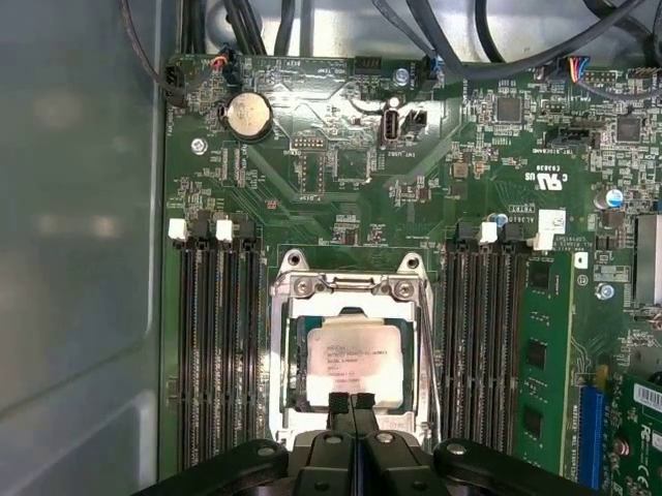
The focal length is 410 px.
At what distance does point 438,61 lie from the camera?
0.569 ft

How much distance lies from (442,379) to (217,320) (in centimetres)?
10.9

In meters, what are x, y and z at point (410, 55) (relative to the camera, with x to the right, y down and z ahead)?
(0.041, -0.100, 0.206)

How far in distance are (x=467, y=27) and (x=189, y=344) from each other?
8.20 inches

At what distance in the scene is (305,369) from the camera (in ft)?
0.620

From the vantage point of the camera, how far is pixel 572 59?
176mm

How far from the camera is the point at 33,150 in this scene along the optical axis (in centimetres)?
11.1

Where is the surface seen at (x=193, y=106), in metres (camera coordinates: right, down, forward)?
(-0.064, -0.069, 0.194)

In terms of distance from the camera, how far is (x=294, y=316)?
0.623ft

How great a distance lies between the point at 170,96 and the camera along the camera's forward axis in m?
0.188

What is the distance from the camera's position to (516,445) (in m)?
0.187

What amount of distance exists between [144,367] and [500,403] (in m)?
0.165

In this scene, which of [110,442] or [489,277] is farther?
[489,277]

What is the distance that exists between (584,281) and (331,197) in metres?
0.128

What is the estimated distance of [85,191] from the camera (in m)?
0.137

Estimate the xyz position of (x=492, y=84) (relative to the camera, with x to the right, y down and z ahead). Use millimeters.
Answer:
(78, -80, 194)

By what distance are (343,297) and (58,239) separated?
113 millimetres

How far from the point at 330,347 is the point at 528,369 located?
3.49 inches

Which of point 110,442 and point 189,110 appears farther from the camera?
point 189,110

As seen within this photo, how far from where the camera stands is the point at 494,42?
20.6 cm
